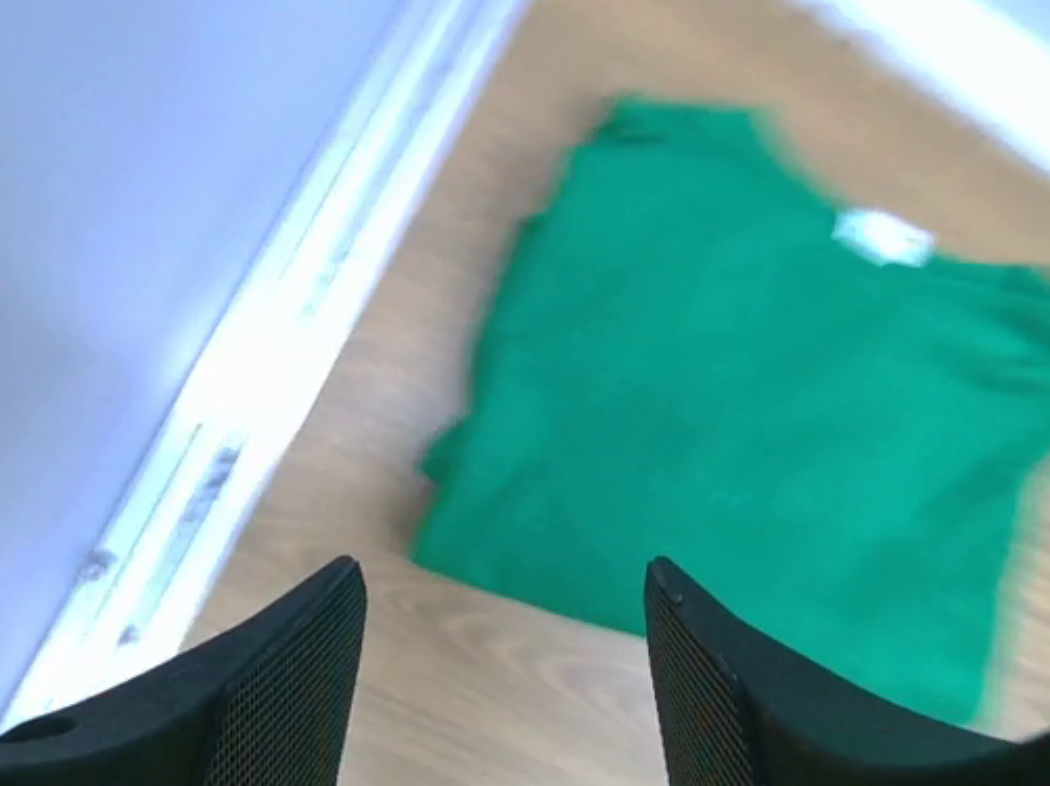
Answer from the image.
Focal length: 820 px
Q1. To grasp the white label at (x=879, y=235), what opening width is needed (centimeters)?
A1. approx. 2.5 cm

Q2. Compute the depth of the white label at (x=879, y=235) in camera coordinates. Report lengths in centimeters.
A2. approx. 38.2 cm

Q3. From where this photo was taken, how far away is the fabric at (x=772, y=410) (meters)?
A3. approx. 0.368 m

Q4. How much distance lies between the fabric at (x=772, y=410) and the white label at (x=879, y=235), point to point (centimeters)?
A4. approx. 10.1 cm

